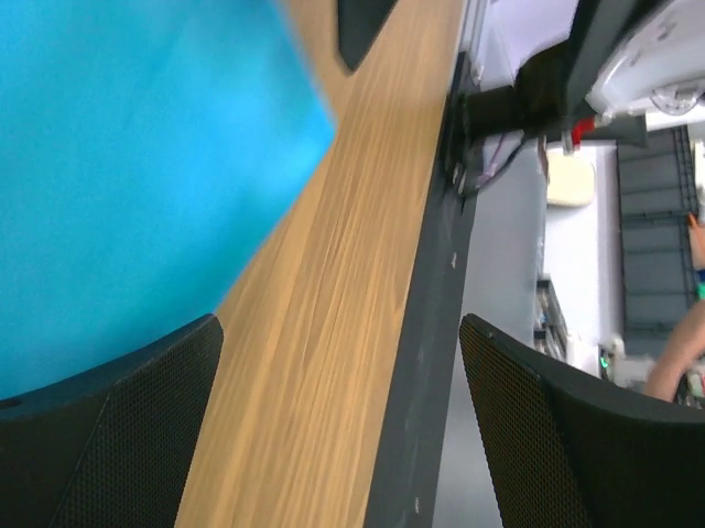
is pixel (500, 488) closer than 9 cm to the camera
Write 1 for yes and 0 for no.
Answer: 0
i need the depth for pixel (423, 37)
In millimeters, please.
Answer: 469
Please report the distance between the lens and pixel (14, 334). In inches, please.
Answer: 5.3
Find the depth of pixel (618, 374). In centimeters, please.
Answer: 113.9
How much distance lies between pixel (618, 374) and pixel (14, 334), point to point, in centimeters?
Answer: 131.6
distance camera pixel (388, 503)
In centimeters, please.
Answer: 35.0
